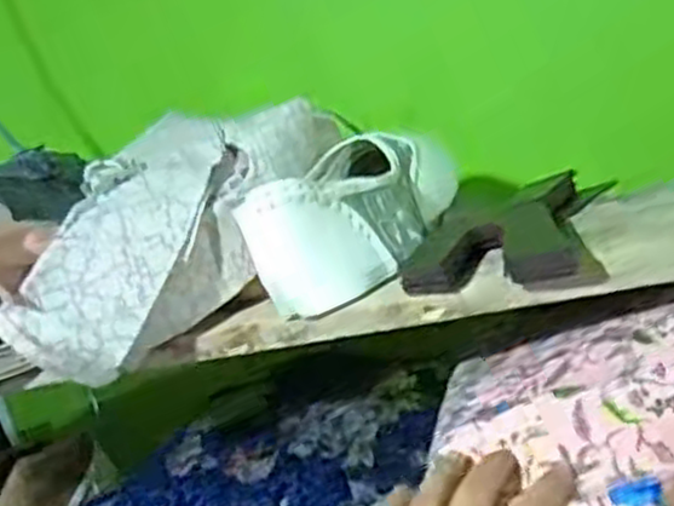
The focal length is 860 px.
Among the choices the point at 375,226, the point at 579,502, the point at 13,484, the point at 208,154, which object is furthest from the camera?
the point at 13,484

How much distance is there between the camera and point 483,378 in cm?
50.2

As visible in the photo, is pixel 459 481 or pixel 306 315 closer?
pixel 459 481

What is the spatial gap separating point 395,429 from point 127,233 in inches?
8.51

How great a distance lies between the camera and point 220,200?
0.555 meters

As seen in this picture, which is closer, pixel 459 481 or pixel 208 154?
pixel 459 481

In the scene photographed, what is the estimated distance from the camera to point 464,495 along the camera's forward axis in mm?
411

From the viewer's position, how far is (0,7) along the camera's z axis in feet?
3.143

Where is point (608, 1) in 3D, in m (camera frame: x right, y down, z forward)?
(0.271, -0.251, 0.870)

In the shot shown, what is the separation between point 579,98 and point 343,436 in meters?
0.513

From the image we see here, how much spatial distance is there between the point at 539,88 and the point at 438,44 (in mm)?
127

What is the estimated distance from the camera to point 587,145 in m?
0.932

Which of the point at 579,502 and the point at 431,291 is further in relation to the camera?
the point at 431,291

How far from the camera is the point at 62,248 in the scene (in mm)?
494

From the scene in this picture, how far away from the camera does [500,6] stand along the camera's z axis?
3.091 feet

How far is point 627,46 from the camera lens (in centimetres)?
87.2

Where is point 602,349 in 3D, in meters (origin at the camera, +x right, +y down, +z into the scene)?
(0.139, 0.050, 0.456)

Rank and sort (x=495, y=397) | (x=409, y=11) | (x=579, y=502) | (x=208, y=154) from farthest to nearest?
(x=409, y=11)
(x=208, y=154)
(x=495, y=397)
(x=579, y=502)

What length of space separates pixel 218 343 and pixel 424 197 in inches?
7.12

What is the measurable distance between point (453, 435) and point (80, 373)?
0.215 m

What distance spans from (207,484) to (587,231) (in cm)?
29.7

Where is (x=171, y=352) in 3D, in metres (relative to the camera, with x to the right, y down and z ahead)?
(-0.107, 0.064, 0.554)

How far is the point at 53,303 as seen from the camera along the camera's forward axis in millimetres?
482
